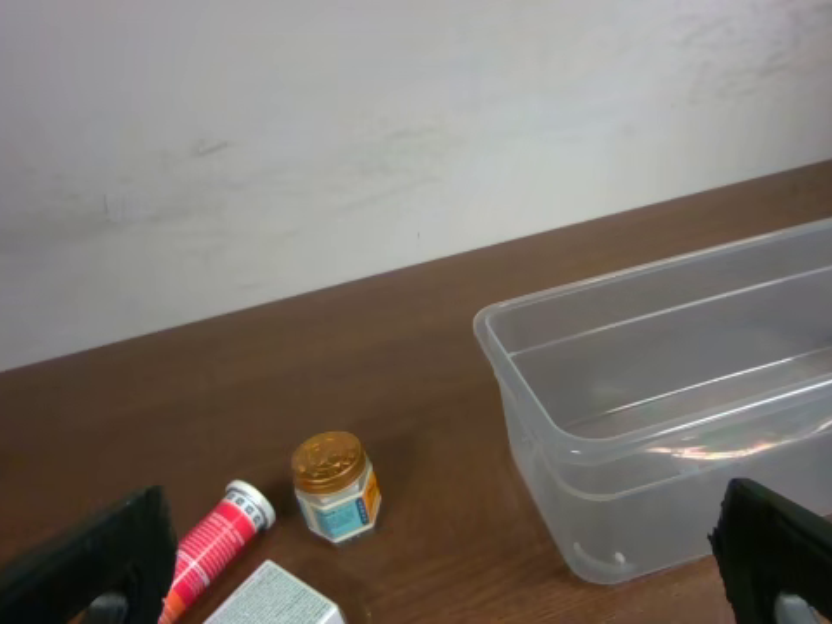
How much is the width of the jar near column 333, row 489?
Answer:
1.7 inches.
Tell me the distance from the viewpoint to the jar near column 333, row 489.
Answer:
11.5 inches.
